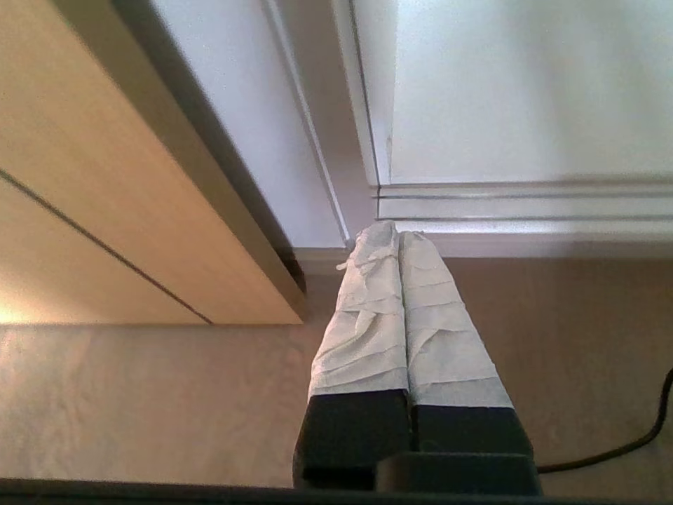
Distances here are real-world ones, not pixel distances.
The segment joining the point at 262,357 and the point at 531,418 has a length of 16.1 inches.
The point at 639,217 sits 26.0 inches from the camera.
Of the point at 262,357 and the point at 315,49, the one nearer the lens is the point at 315,49.
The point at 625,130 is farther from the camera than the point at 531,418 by 4.2 inches.
